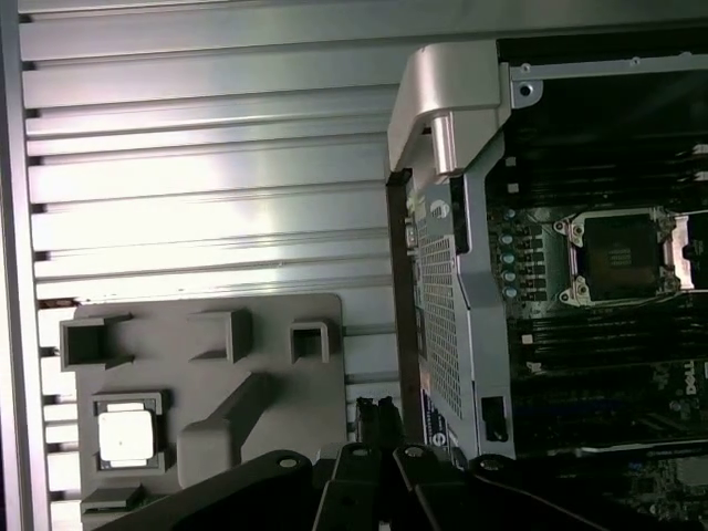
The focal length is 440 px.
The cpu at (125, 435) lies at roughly 33.9 cm from the camera.
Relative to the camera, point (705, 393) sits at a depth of 34.4 cm.
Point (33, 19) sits 36.3 cm from the camera.
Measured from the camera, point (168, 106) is 36.2 cm away.
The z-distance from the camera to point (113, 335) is 35.5 cm.
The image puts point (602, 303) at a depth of 34.2 cm.
